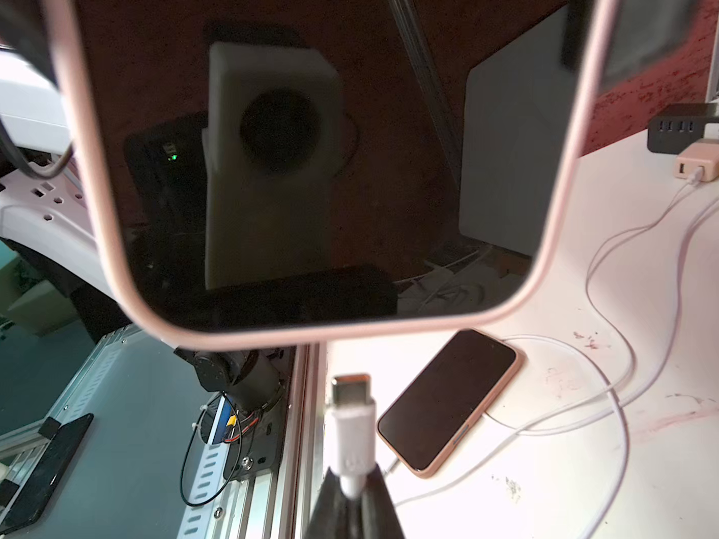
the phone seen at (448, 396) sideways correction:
0.095 metres right
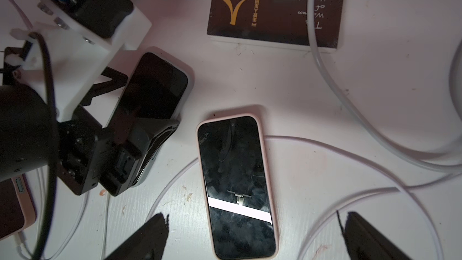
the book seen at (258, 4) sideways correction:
0.005 metres right
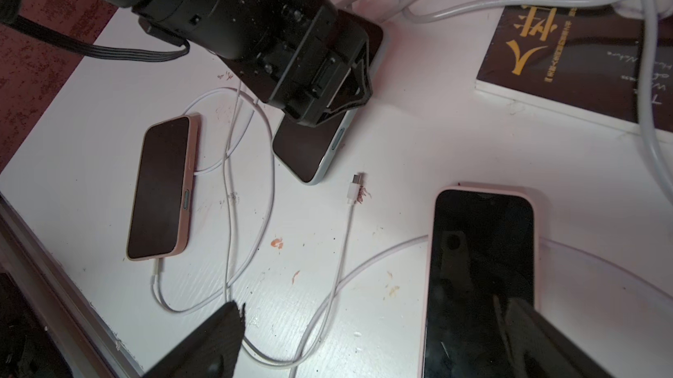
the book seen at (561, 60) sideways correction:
0.156 metres right
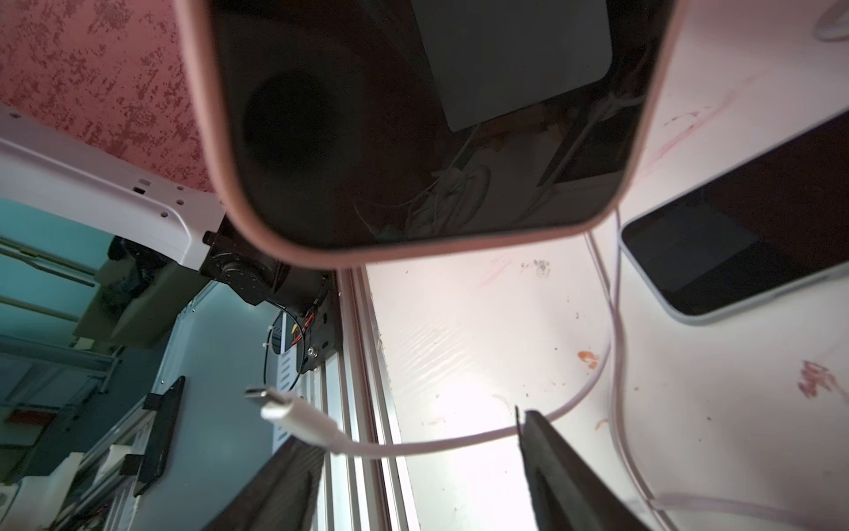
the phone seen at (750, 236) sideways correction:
0.183 metres right
